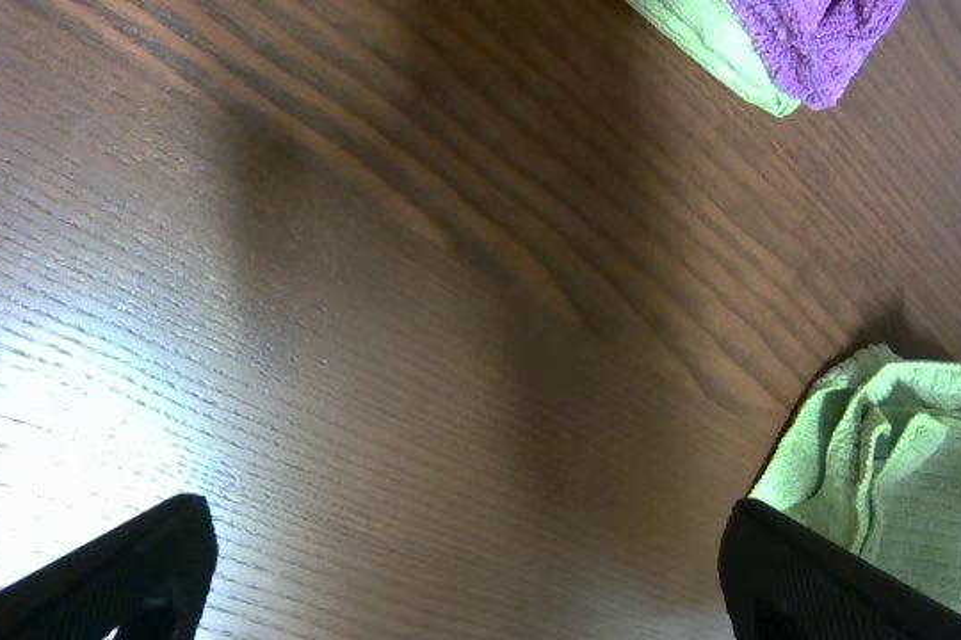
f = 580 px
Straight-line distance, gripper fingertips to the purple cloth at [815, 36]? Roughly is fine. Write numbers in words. eight inches
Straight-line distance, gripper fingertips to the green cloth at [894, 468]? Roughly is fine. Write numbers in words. eleven inches
